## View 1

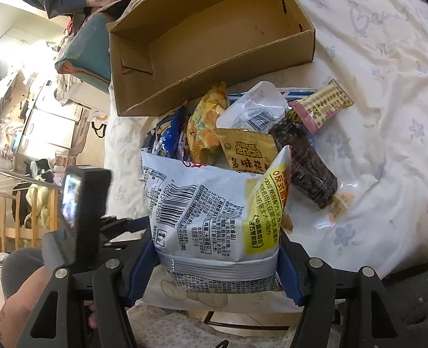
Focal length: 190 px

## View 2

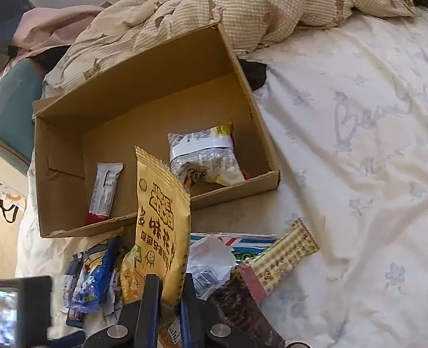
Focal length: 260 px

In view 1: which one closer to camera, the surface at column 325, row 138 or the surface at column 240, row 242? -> surface at column 240, row 242
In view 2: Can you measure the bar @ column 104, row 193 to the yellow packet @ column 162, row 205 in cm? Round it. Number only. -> 27
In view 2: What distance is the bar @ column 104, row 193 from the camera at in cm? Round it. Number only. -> 34
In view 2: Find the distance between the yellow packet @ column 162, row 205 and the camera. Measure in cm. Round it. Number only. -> 11
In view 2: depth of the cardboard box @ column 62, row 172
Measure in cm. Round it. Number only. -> 33
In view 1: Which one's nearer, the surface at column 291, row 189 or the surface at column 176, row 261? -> surface at column 176, row 261
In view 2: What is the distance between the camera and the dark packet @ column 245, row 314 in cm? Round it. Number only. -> 19
